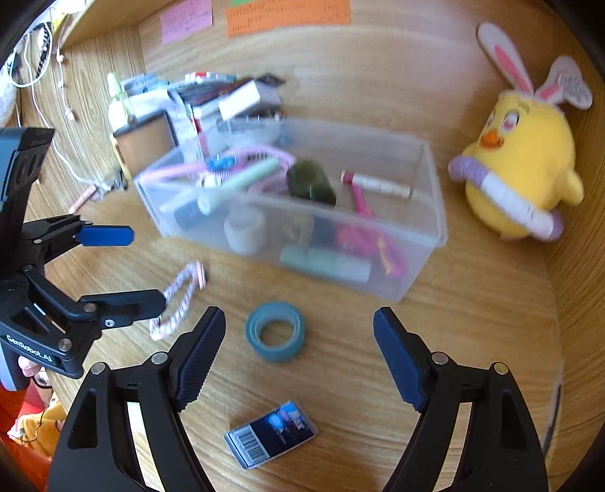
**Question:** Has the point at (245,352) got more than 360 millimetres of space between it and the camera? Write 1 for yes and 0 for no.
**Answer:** 0

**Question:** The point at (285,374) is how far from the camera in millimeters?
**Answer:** 137 millimetres.

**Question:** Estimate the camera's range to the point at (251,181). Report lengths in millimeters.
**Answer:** 210 millimetres.

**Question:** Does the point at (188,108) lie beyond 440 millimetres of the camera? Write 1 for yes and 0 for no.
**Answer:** 0

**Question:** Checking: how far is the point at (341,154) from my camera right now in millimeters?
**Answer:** 253 millimetres.

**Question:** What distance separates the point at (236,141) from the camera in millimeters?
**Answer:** 298 millimetres.

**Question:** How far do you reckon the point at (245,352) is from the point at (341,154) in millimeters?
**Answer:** 228 millimetres.

